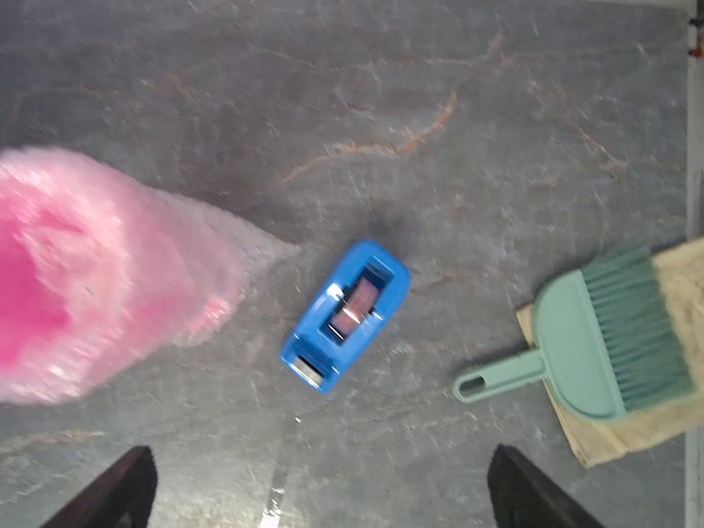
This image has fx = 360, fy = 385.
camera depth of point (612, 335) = 328mm
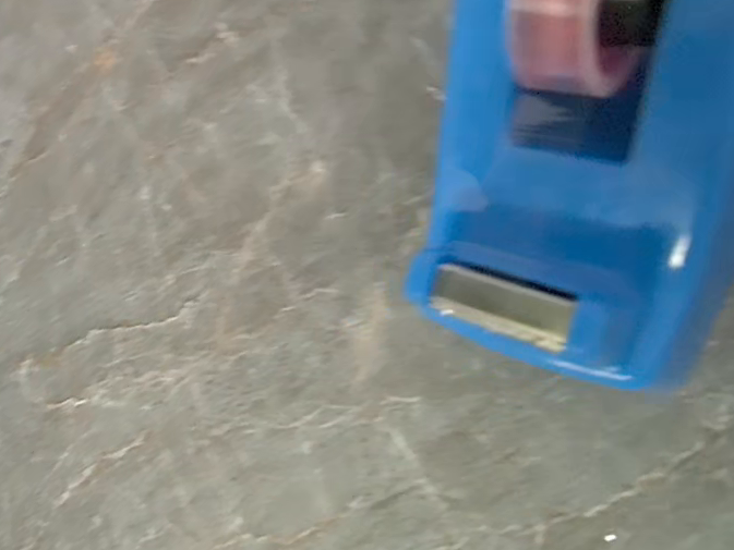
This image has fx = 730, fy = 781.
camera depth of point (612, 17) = 146mm
